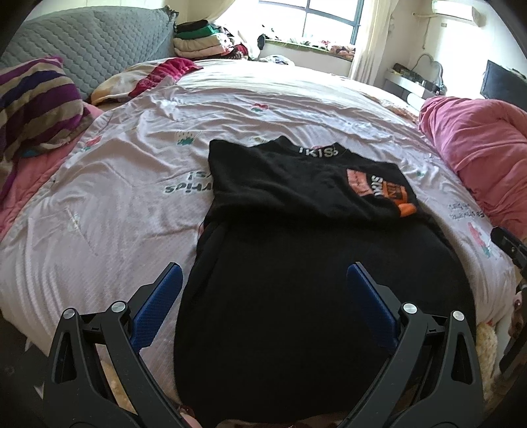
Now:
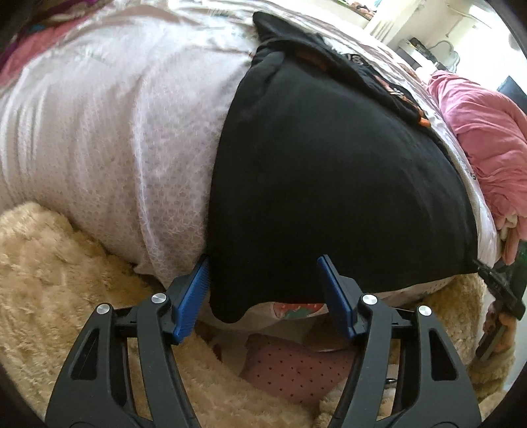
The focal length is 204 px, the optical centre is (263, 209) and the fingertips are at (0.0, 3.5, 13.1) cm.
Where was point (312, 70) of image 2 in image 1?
[260, 229]
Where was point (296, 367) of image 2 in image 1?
out of view
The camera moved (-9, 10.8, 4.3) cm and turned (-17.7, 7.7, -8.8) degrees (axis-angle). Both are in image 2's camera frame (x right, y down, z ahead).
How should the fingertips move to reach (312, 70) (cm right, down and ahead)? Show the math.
Match in image 1: (260, 229)
Lens distortion: too large to triangulate
Estimated depth ≈ 17.9 cm
Right of the camera ≈ 5.3 cm
Down from the camera ≈ -15.2 cm
From the fingertips = (right, down, depth) − fingertips = (5.3, -15.2, 17.9) − (0.0, 3.5, 13.1) = (5.3, -18.7, 4.8) cm
Between the fingers? no
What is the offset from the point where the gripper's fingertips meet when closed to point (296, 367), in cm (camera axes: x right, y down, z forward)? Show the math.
Match in image 1: out of view, so can't triangulate
Estimated depth ≈ 24.9 cm
Right of the camera ≈ 5.3 cm
Down from the camera ≈ 25.3 cm
From the fingertips = (right, down, depth) − fingertips = (5.3, 25.3, 24.9) − (0.0, 3.5, 13.1) = (5.3, 21.8, 11.8) cm
Between the fingers? no
